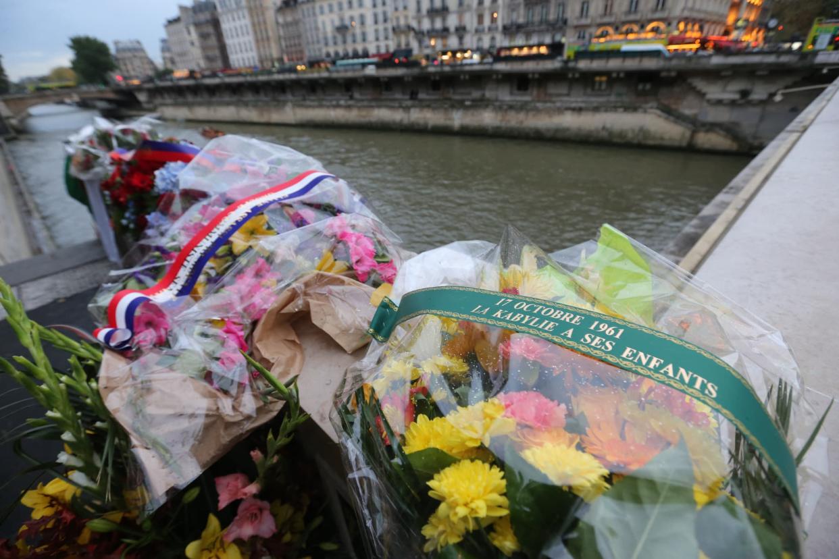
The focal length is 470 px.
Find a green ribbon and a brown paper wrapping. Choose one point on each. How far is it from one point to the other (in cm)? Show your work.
Green ribbon: at (609, 350), depth ≈ 44.6 cm
Brown paper wrapping: at (222, 418), depth ≈ 65.7 cm
Gap across the image ≈ 47.5 cm
Depth gap = 65.7 − 44.6 = 21.1 cm
Distance = √(gap across the image² + depth gap²) = √(47.5² + 21.1²) = 52.0 cm
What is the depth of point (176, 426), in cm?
63.1
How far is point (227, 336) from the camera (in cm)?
79.0
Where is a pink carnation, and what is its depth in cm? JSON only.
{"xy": [534, 410], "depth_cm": 42.7}
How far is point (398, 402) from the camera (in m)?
0.503
